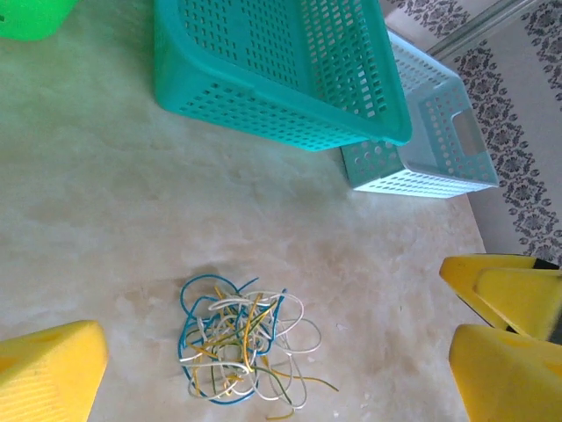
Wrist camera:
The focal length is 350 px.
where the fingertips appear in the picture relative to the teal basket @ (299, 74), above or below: below
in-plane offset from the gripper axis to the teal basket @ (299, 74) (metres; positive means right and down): [0.027, -0.040]
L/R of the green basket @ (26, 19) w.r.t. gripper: left
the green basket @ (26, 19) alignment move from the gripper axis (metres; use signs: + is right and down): [-0.157, -0.087]
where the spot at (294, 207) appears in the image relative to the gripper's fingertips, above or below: above
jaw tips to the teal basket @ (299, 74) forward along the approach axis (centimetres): 39.5
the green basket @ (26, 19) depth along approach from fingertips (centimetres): 17.4
